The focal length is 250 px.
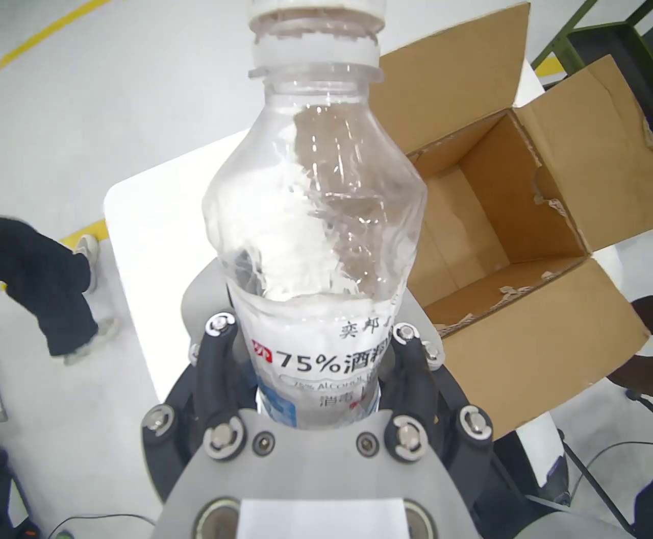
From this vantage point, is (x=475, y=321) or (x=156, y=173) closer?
(x=475, y=321)

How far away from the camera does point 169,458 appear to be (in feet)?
0.21

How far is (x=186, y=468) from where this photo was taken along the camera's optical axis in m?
0.05

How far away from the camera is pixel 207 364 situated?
0.267 ft

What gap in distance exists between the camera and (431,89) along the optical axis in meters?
0.27

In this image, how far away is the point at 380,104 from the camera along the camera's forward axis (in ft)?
0.87

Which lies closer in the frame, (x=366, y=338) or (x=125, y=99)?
(x=366, y=338)

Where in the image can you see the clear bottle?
[316,213]

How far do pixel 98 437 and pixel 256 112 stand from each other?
1.75 meters

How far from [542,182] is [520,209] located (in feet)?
0.20

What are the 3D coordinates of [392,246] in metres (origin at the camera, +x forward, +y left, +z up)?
(0.074, -0.022, 0.008)

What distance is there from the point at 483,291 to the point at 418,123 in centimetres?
27.0

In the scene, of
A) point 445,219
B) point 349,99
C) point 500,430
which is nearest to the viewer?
point 349,99

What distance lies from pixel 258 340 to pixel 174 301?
49.3 cm

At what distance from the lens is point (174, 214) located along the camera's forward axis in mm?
502

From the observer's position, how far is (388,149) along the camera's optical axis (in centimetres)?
7.2

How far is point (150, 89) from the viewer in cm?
118.1

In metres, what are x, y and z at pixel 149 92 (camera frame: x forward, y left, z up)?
(1.180, 0.869, 0.924)
